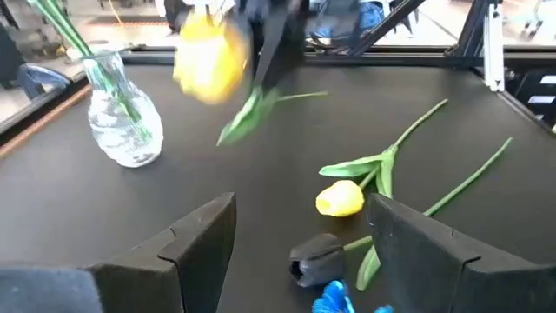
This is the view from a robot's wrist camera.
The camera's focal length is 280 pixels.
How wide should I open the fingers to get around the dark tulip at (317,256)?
About 4.4 centimeters.

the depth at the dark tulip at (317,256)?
About 20.6 centimeters.

